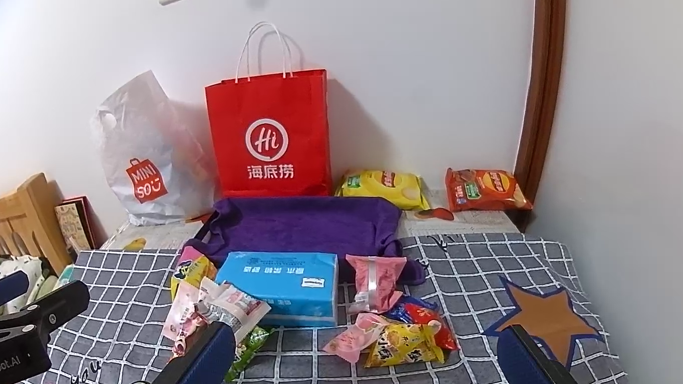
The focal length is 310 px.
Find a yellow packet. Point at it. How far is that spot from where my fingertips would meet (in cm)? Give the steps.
Where the fingertips would meet: at (368, 321), depth ≈ 12.9 cm
Yellow packet: at (400, 188), depth ≈ 63.2 cm
Ahead = object depth − fingertip depth = 63.2 − 12.9 = 50.3 cm
Right of the fingertips ≈ 7.1 cm
Down from the fingertips ≈ -13.4 cm
Straight-line distance = √(ahead² + right² + down²) = √(50.3² + 7.1² + (-13.4)²) = 52.5 cm
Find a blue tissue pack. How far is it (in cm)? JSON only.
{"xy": [298, 283], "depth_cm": 35.3}
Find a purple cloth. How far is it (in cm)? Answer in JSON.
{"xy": [342, 227], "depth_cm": 56.1}
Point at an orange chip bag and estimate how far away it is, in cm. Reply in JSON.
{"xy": [470, 188], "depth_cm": 64.1}
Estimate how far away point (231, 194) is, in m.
0.598
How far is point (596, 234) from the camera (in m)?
0.464
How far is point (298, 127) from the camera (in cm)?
52.6
